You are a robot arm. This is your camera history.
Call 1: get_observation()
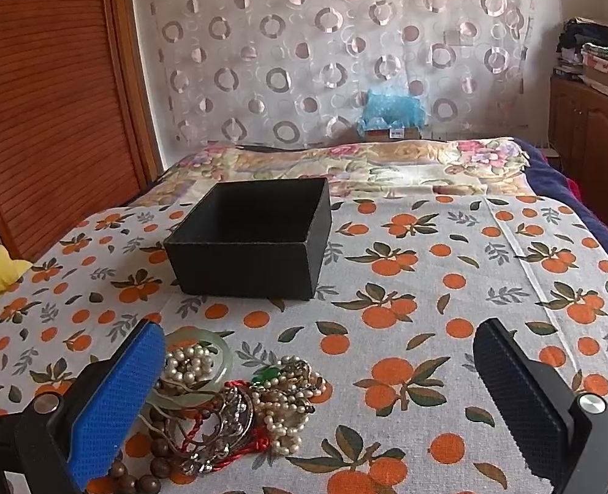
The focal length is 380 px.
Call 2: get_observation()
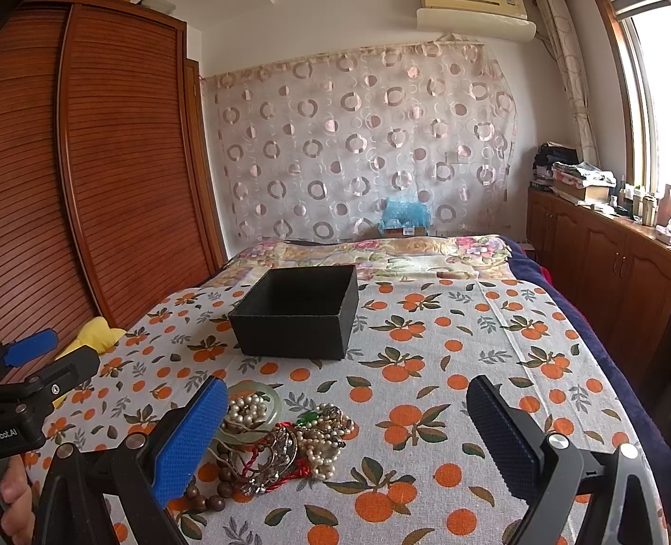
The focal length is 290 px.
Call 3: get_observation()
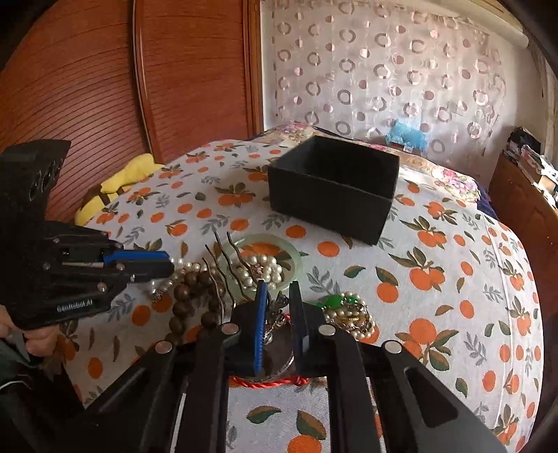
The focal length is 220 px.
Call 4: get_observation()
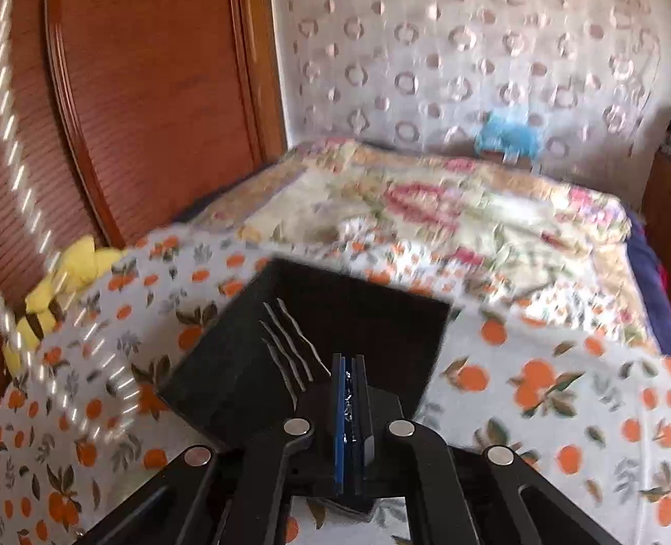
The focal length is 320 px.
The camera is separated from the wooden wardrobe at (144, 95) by 69.1 cm.
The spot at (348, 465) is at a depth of 7.1 cm.
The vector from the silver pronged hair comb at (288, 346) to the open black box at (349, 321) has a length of 5.0 cm.
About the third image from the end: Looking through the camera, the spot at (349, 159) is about 202.1 cm away.
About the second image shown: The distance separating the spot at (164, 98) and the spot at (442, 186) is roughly 183.6 cm.
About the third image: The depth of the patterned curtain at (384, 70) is 126.7 cm.
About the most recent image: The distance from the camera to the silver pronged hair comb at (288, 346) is 22.4 cm.
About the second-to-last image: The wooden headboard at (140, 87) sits 55.6 cm from the camera.
